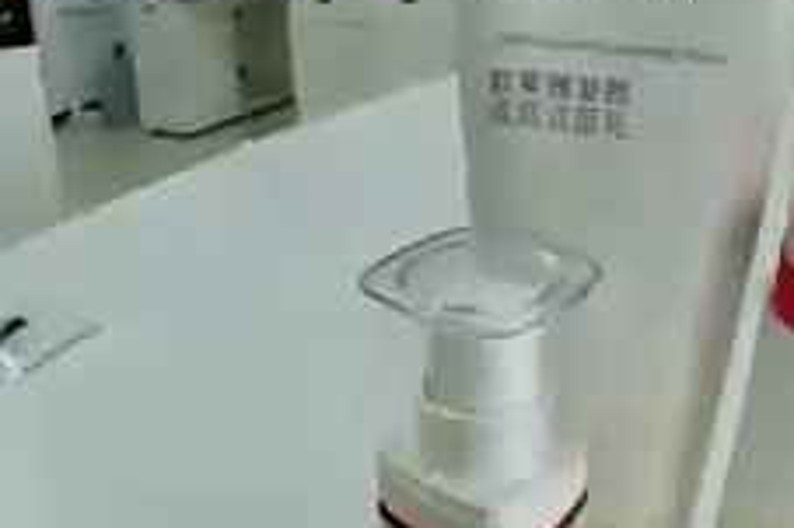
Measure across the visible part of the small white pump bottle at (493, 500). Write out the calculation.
Physical size ≈ 3.0 cm
Edges: (379, 497), (586, 503)
Apparent size = √((586 − 379)² + (503 − 497)²) = 207 px
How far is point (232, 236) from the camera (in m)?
0.42
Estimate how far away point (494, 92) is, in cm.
10.7
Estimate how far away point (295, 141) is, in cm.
59.5
